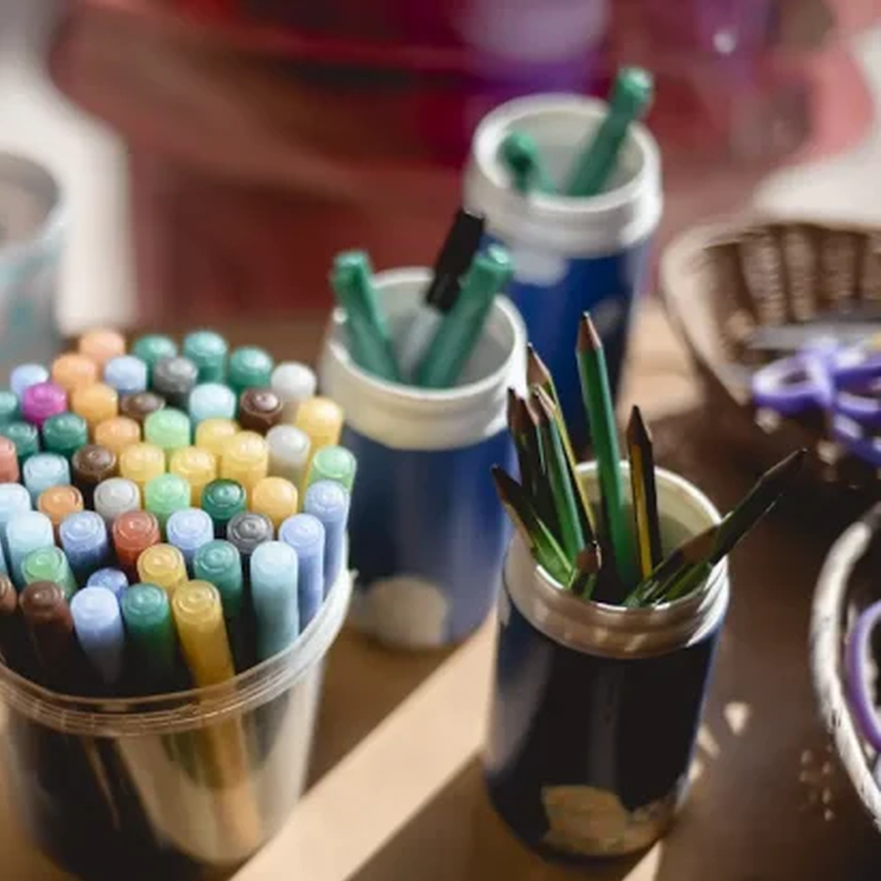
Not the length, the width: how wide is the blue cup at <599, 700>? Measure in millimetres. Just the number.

63

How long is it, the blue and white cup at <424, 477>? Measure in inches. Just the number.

4.8

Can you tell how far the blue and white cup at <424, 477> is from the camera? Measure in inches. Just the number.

31.4

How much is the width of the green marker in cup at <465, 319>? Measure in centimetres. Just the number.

1.2

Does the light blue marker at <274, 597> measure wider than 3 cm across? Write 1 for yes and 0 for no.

0

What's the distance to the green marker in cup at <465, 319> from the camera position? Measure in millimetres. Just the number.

793

